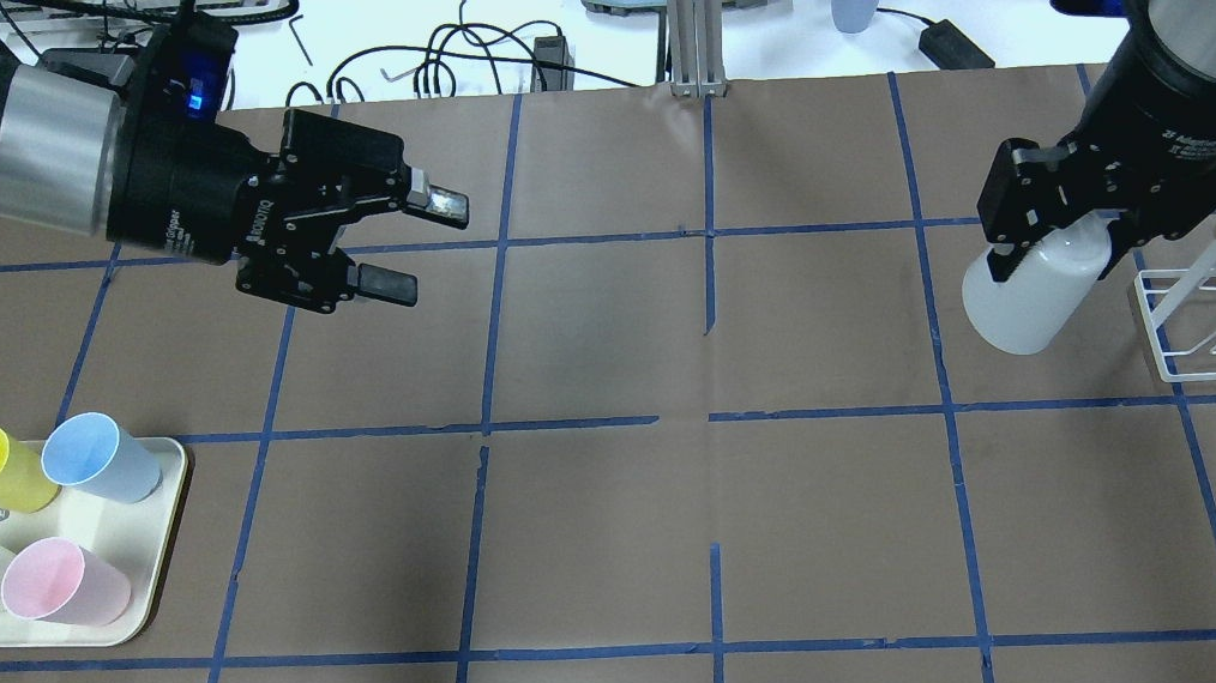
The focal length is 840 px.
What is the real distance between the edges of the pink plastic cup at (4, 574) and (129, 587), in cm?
10.0
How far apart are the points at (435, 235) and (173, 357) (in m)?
0.324
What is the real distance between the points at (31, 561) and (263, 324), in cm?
32.6
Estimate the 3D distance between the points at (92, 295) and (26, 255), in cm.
12.9
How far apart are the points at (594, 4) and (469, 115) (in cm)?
30.0
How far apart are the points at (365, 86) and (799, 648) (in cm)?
100.9
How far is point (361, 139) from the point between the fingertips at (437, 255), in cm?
9.7
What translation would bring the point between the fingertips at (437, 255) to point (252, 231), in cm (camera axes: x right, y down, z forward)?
-8.7, -0.2, -5.7
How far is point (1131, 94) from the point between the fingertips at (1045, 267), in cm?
16.3
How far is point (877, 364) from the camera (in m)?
0.900
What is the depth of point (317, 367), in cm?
94.1
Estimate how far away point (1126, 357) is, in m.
0.885
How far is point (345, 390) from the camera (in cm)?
92.2
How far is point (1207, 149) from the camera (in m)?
0.404
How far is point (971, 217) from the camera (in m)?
0.970
